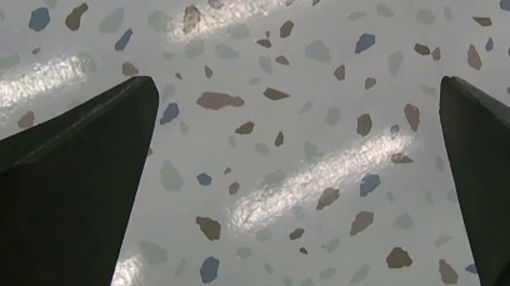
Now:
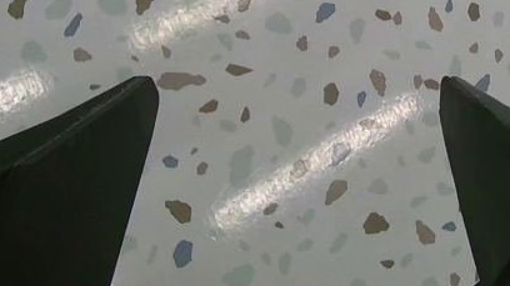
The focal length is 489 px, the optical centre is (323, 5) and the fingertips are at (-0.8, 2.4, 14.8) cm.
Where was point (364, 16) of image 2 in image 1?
[403, 50]
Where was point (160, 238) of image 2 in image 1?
[189, 253]
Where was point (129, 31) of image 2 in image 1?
[175, 49]
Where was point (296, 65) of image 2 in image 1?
[333, 94]
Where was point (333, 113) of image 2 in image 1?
[365, 144]
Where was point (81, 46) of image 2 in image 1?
[129, 61]
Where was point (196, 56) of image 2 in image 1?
[237, 78]
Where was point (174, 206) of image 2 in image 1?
[204, 223]
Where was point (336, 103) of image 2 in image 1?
[369, 134]
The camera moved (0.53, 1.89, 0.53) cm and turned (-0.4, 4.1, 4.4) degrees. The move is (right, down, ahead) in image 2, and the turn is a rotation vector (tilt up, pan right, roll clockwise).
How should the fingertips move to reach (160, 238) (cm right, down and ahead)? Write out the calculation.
In image 1: (189, 253)
Lens distortion: small
Corrected for the turn = (189, 253) rotated by (0.4, -4.1, -4.4) degrees = (171, 265)
Disparity in y = 265 − 238 = 27 px
Pixels from centre = 265 − 5 = 260 px
Depth = (focal length × move down − pixels from centre × move ahead) / disparity = (489 × 1.89 − 260 × 0.53) / 27 = (924.21 − 137.8) / 27 = 786.41 / 27 = 29.1 cm
Right of the camera ≈ -9.8 cm
Down from the camera ≈ 14.1 cm
From the fingertips = (right, down, depth) − fingertips = (-9.8, 14.1, 29.1) − (-0.8, 2.4, 14.8) = (-9.0, 11.7, 14.3) cm
If I closed now, would that point be between the fingertips? no
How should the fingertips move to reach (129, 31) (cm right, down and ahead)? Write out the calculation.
In image 1: (175, 49)
Lens distortion: small
Corrected for the turn = (175, 49) rotated by (0.4, -4.1, -4.4) degrees = (140, 59)
Disparity in y = 59 − 31 = 28 px
Pixels from centre = 59 − 5 = 54 px
Depth = (focal length × move down − pixels from centre × move ahead) / disparity = (489 × 1.89 − 54 × 0.53) / 28 = (924.21 − 28.62) / 28 = 895.59 / 28 = 32.0 cm
Right of the camera = (x − centre x) × depth / focal length = (129 − 323) × 32.0 / 489 = -12.7 cm
Down from the camera = (y − centre y) × depth / focal length = (31 − 5) × 32.0 / 489 = 1.7 cm
From the fingertips = (right, down, depth) − fingertips = (-12.7, 1.7, 32.0) − (-0.8, 2.4, 14.8) = (-11.9, -0.7, 17.2) cm
If I closed now, would that point be between the fingertips? no
